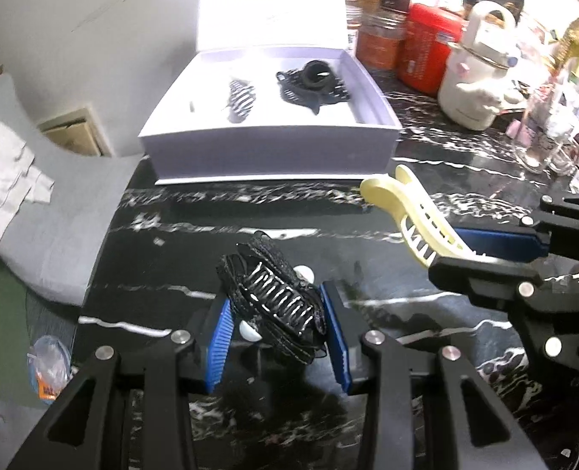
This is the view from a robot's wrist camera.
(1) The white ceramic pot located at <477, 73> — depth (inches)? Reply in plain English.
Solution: The white ceramic pot located at <477, 73> lies at roughly 8.4 inches from the camera.
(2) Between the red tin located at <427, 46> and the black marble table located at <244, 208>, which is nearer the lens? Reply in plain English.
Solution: Checking the black marble table located at <244, 208> against the red tin located at <427, 46>, the one with less depth is the black marble table.
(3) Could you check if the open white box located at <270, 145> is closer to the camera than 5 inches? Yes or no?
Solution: No.
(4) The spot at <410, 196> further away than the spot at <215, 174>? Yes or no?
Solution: No.
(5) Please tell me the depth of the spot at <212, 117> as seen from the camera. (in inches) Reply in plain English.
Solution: The spot at <212, 117> has a depth from the camera of 11.2 inches.
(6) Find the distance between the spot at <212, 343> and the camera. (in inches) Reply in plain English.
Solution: The distance between the lens and the spot at <212, 343> is 3.0 inches.
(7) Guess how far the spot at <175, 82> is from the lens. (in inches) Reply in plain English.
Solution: Seen from the camera, the spot at <175, 82> lies at a depth of 9.4 inches.
